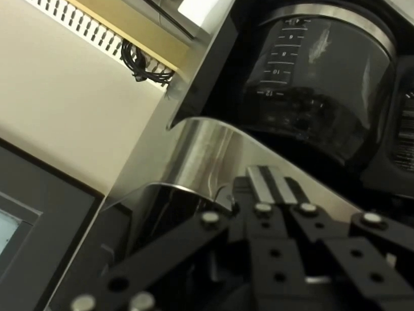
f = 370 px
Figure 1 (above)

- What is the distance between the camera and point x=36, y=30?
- 557 mm
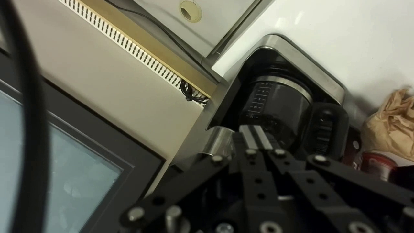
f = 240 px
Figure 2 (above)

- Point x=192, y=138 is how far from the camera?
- 418 mm
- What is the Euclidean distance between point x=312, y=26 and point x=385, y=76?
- 148 mm
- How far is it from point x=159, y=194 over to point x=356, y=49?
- 414 mm
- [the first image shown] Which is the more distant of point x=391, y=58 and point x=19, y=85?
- point x=19, y=85
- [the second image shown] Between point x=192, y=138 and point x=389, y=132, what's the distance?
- 346 mm
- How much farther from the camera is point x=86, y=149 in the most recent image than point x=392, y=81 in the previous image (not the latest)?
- 299 mm
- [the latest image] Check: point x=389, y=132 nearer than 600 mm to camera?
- yes
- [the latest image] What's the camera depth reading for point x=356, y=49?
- 384 mm
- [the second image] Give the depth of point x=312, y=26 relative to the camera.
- 389 mm
